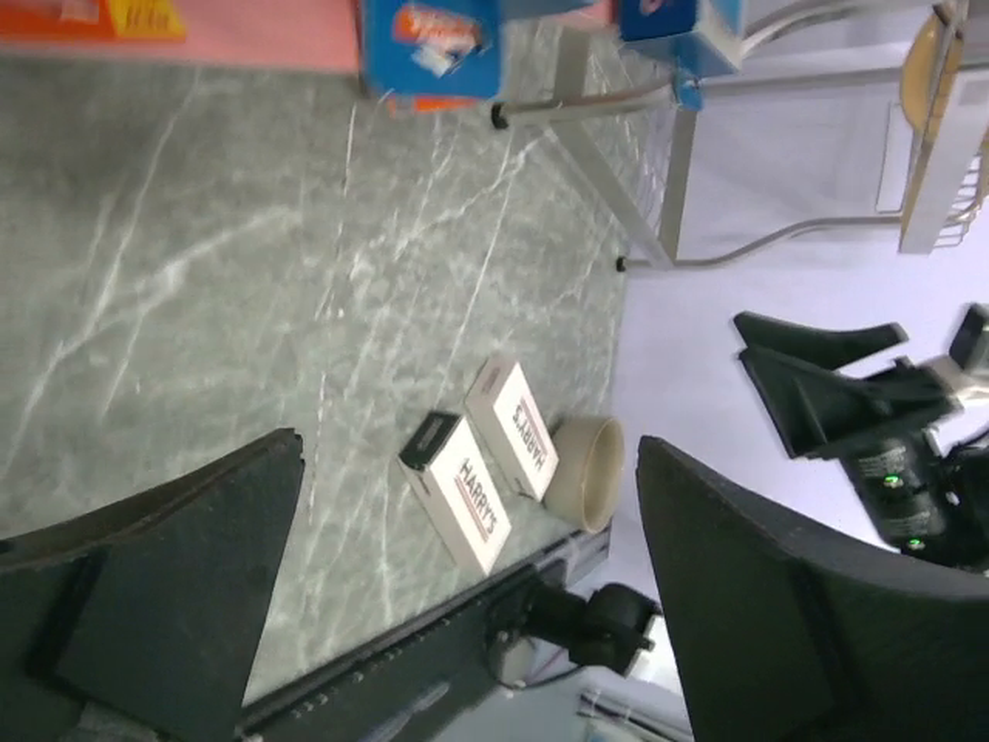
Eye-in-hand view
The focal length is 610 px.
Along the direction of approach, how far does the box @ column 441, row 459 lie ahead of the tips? Something like 172 millimeters.
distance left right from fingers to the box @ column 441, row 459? Should be 37 millimeters left.
